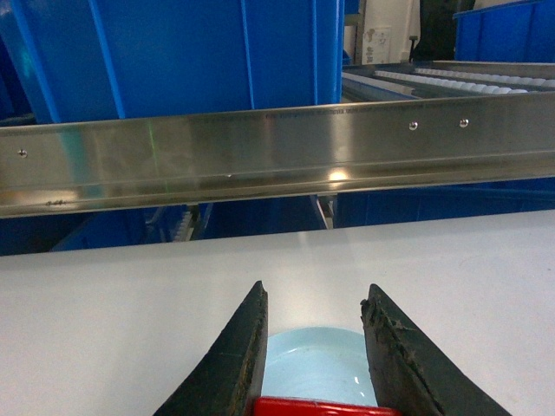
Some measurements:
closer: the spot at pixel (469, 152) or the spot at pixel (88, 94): the spot at pixel (88, 94)
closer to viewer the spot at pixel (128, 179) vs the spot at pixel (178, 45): the spot at pixel (178, 45)
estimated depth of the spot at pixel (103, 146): 37.0cm
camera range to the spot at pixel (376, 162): 40.8cm
